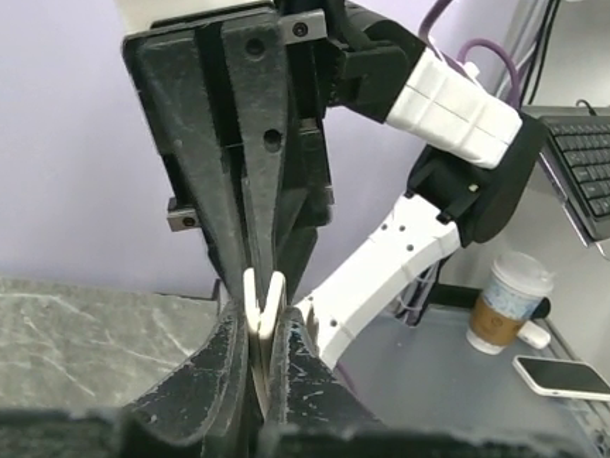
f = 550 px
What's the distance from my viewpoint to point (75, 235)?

0.754 metres

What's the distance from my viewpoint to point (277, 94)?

0.202 metres

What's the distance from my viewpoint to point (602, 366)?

1.124 metres

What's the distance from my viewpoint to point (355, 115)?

0.734 metres

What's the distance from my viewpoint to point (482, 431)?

0.700 metres

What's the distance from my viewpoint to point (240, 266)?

0.199 metres

